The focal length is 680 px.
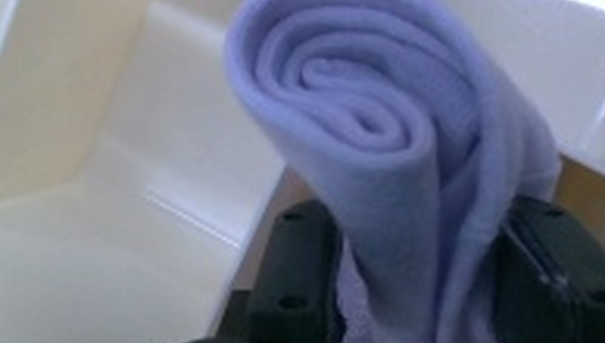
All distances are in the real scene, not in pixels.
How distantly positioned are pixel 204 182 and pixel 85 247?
35 millimetres

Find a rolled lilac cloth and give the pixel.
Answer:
[400, 173]

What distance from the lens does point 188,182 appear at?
0.17 m

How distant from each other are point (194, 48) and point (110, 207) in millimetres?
43

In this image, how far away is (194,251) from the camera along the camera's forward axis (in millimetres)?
164

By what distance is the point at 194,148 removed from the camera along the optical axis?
170 millimetres

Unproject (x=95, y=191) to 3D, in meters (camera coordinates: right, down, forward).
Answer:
(-0.051, 0.005, 0.173)

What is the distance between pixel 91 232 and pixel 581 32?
0.385 feet

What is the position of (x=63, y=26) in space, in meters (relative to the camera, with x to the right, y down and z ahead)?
(-0.047, -0.029, 0.142)

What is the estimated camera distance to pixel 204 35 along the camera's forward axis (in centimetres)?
16.7

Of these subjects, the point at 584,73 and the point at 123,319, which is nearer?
the point at 123,319

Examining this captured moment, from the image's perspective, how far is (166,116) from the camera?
6.74 inches

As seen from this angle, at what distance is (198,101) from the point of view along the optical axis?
16.9cm

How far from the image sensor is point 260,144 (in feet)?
0.55

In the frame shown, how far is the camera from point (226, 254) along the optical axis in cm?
16.7
